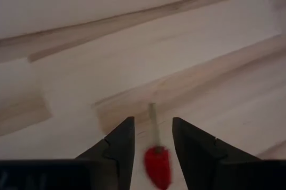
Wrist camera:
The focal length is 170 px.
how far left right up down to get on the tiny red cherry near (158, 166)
To center the tiny red cherry near (158, 166) on the tool axis, the gripper moves 0.5 cm right and 3.9 cm down.
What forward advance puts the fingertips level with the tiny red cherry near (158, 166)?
Along where the gripper points, the separation between its tips and the tiny red cherry near (158, 166) is 0.7 cm.
